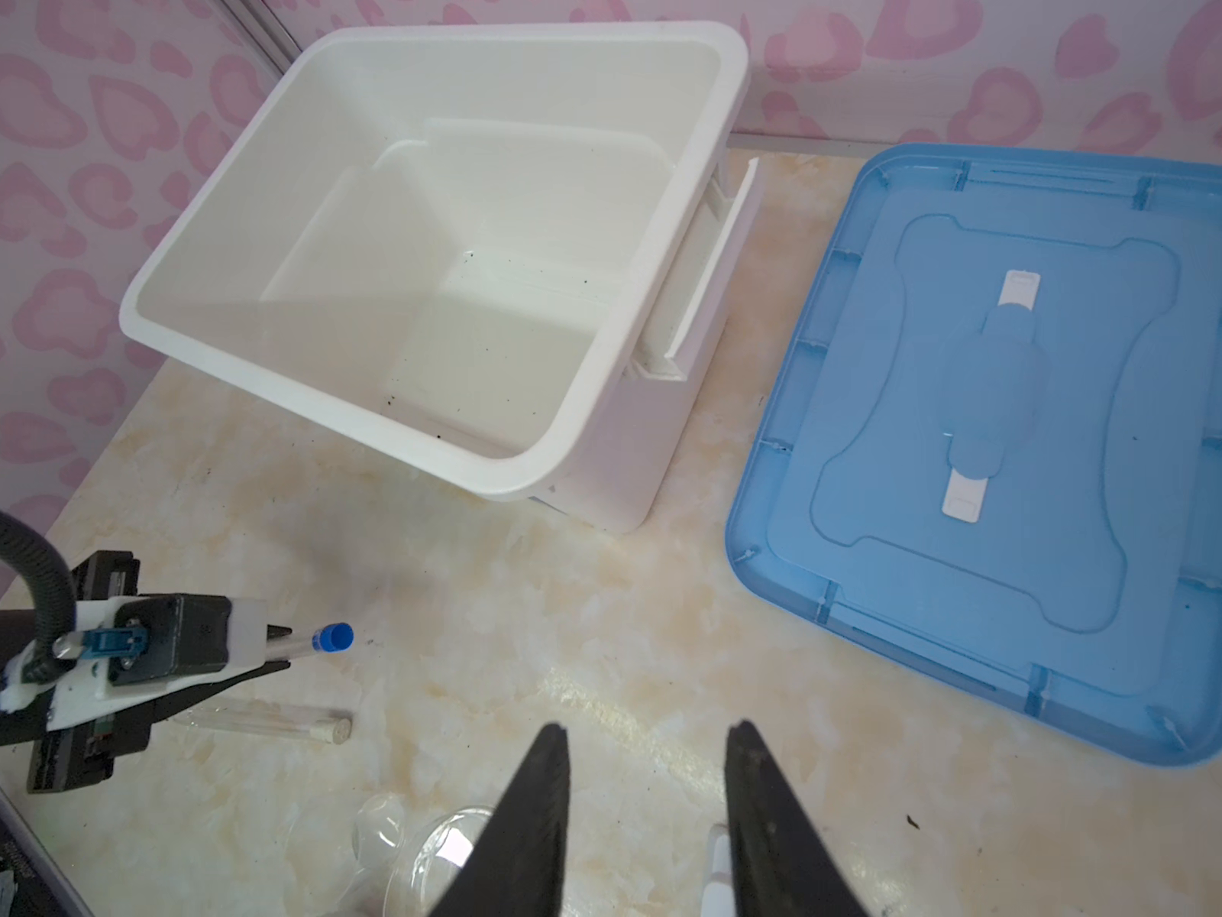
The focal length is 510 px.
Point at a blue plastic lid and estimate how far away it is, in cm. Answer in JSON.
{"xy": [1004, 504], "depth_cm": 29.1}
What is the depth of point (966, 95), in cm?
37.4
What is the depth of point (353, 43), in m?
0.34
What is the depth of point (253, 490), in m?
0.47
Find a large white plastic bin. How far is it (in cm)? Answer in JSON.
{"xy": [449, 256], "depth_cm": 48.0}
